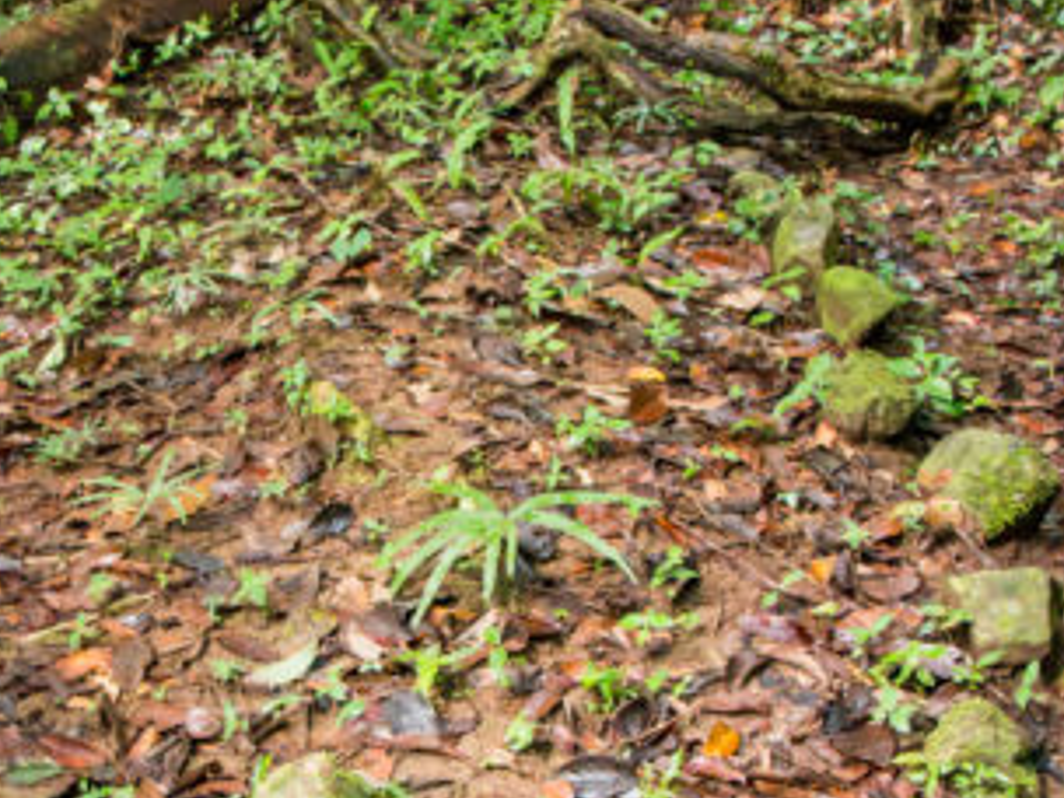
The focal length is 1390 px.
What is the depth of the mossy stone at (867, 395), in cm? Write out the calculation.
Opposite edges: (816, 397), (919, 397)
Actual size ≈ 28.0 cm
Apparent size = 919 - 816 = 103 px
Distance from the camera = focal length * actual size / apparent size = 1390 * 28.0 / 103 = 377.9 cm
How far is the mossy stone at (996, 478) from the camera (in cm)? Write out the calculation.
Opposite edges: (927, 453), (1046, 512)
Actual size ≈ 33.6 cm
Apparent size = sqrt((1046 - 927)^2 + (512 - 453)^2) = 133 px
Distance from the camera = focal length * actual size / apparent size = 1390 * 33.6 / 133 = 351.2 cm
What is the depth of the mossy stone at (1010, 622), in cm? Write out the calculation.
Opposite edges: (956, 610), (1059, 610)
Actual size ≈ 22.8 cm
Apparent size = 1059 - 956 = 103 px
Distance from the camera = focal length * actual size / apparent size = 1390 * 22.8 / 103 = 307.7 cm
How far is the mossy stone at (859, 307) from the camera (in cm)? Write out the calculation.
Opposite edges: (814, 302), (905, 302)
Actual size ≈ 27.4 cm
Apparent size = 905 - 814 = 91 px
Distance from the camera = focal length * actual size / apparent size = 1390 * 27.4 / 91 = 418.5 cm
